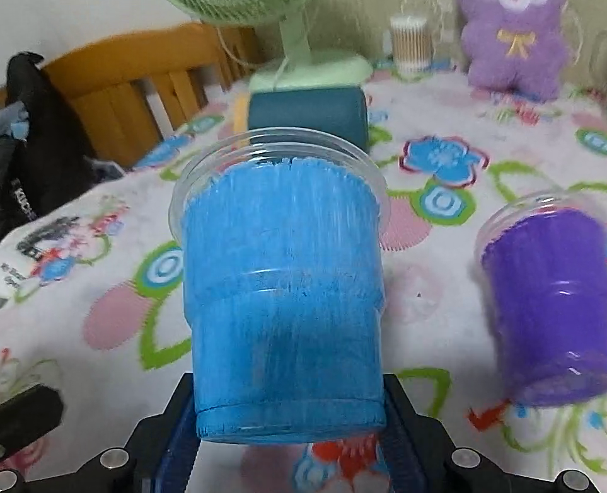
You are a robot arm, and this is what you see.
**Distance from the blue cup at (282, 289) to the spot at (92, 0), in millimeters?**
Approximately 864 mm.

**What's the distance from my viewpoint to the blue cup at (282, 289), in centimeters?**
Approximately 9.4 cm.

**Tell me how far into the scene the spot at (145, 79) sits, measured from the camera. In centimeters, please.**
Approximately 71.9 cm.

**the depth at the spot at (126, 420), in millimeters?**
Approximately 183 mm.

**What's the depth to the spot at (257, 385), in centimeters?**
Approximately 8.6 cm.

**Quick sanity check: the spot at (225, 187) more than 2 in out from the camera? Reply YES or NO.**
YES.

